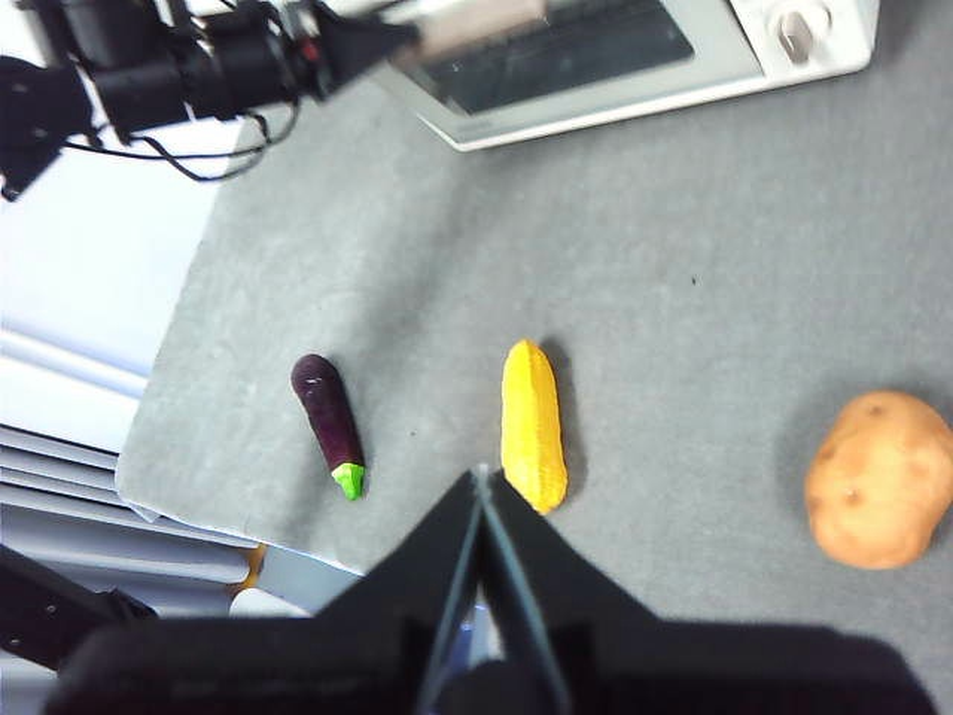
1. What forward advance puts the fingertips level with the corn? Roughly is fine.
about 0.32 m
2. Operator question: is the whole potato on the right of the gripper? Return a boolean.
true
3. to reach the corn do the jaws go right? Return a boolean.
true
